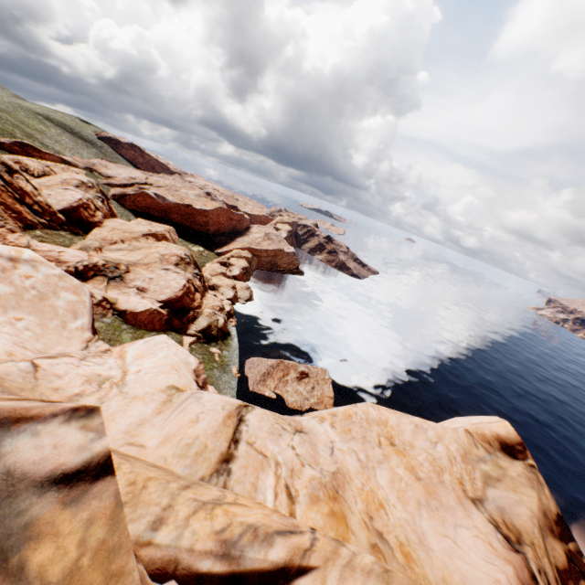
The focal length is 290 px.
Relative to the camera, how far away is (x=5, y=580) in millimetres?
2723

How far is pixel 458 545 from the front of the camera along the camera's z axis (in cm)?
847

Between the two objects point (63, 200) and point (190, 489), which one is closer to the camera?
point (190, 489)

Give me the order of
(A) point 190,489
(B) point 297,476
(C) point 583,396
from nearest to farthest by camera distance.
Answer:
(A) point 190,489 < (B) point 297,476 < (C) point 583,396

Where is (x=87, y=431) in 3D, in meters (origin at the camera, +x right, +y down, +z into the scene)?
(-2.85, 1.94, 4.06)

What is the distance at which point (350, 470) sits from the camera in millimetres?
9570

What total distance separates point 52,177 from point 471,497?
73.4 m

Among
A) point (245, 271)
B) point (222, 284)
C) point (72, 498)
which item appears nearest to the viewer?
point (72, 498)

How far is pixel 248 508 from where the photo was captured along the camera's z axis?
598 centimetres

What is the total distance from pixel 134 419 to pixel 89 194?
193ft

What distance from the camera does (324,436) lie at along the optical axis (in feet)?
35.4

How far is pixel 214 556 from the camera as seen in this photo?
4754mm

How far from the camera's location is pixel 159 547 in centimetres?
470

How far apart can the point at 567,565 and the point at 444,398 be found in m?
47.5

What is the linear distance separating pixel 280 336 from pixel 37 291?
4265cm

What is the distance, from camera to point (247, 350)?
154 ft

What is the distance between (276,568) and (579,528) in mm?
54648

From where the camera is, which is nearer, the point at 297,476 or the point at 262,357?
the point at 297,476

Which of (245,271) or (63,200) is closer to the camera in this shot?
(63,200)

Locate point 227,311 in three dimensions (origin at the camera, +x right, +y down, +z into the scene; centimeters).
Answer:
(-1176, 337, 5262)

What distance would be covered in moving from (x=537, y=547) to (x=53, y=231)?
58.7m

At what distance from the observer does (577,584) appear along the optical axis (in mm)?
10461

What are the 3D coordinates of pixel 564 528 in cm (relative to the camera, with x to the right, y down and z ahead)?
(1120, 973, 1205)
